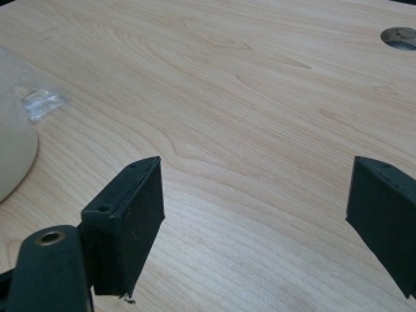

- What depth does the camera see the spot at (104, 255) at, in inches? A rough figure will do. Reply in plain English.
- The camera depth at the spot at (104, 255) is 3 in.
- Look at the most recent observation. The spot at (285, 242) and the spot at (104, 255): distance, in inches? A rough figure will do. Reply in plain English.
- Taking depth into account, the spot at (285, 242) and the spot at (104, 255) are 5 in apart.
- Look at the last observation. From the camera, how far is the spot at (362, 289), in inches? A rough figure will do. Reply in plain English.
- Looking through the camera, the spot at (362, 289) is about 6 in away.
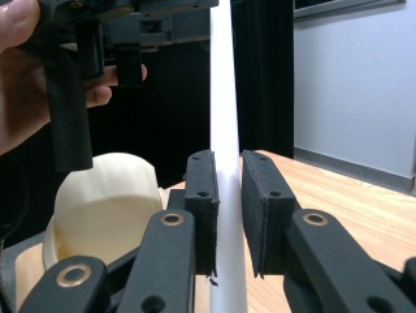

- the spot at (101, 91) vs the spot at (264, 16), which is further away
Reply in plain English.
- Comparing the spot at (264, 16) and the spot at (101, 91), the more distant object is the spot at (264, 16).
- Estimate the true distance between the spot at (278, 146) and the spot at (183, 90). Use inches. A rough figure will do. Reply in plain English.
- As the crow flies, the spot at (278, 146) to the spot at (183, 90) is 26 in.
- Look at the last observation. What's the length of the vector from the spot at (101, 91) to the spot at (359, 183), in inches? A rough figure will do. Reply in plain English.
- distance from the spot at (101, 91) to the spot at (359, 183) is roughly 20 in
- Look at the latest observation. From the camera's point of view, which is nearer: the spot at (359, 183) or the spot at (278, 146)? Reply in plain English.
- Checking the spot at (359, 183) against the spot at (278, 146), the one with less depth is the spot at (359, 183).
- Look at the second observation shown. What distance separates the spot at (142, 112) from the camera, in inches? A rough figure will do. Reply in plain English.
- Along the camera's viewing axis, the spot at (142, 112) is 54 in out.
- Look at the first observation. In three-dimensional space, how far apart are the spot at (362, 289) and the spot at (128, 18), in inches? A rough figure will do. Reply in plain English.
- Between the spot at (362, 289) and the spot at (128, 18), the distance is 16 in.
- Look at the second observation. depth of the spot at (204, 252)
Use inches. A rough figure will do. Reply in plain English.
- From the lens, the spot at (204, 252) is about 3 in away.
